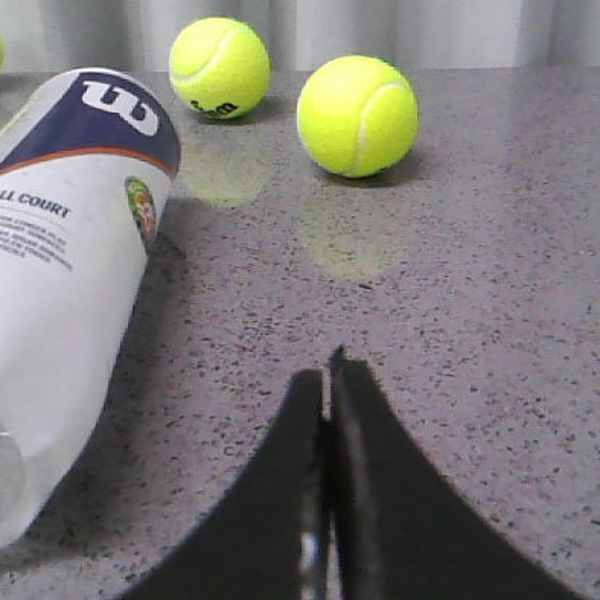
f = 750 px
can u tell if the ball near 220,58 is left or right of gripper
left
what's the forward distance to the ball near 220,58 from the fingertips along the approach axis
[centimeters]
38.7 centimeters
